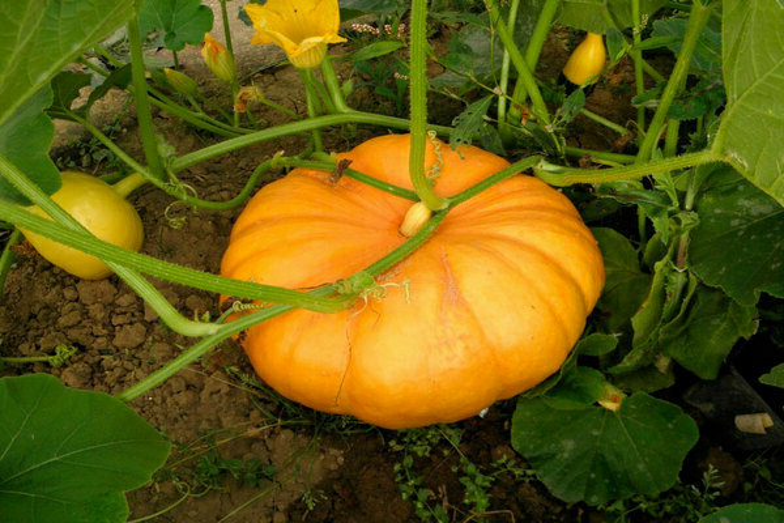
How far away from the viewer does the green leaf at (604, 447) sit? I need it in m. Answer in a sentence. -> Seen from the camera, the green leaf at (604, 447) lies at a depth of 1.065 metres.
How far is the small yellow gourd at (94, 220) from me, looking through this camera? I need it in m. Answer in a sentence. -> From where the picture was taken, the small yellow gourd at (94, 220) is about 1.134 metres away.
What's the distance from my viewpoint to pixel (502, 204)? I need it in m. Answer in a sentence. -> In this image, the depth of pixel (502, 204) is roughly 1.091 metres.
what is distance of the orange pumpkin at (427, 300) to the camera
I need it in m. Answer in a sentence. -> The camera is separated from the orange pumpkin at (427, 300) by 1.000 metres.
